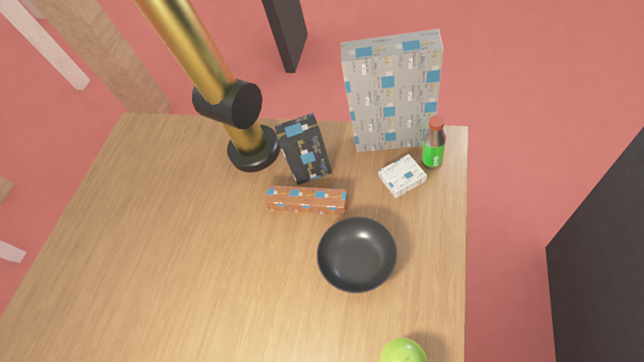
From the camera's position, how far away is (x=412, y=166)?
86.8 cm

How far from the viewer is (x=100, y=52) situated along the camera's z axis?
5.786 ft

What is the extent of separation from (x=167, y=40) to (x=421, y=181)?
581mm

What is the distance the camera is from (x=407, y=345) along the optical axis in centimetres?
63.9

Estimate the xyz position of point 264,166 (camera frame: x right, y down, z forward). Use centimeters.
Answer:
(-14.5, -3.5, 96.1)

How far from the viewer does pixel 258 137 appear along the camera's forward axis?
92.7 cm

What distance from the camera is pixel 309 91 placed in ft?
6.765

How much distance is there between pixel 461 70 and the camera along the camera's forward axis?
194.7cm

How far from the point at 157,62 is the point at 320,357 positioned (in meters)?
2.296

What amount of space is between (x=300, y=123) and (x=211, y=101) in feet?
0.617

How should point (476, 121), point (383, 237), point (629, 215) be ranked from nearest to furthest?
1. point (383, 237)
2. point (629, 215)
3. point (476, 121)

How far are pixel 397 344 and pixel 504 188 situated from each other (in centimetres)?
113.9

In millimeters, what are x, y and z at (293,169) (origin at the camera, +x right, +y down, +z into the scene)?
(-65, -25, 873)

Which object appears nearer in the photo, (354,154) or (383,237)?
(383,237)

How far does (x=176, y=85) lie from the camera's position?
2.286m

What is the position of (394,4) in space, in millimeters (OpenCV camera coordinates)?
(438, -1070, 2325)

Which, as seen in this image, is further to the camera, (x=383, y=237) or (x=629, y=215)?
(x=629, y=215)

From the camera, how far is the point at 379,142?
2.999ft

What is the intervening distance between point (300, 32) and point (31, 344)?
1.881 m

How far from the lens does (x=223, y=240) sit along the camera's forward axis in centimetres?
88.4

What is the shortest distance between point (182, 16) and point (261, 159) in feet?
1.287

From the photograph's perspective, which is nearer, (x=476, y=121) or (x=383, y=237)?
(x=383, y=237)

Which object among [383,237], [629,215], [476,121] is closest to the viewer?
[383,237]
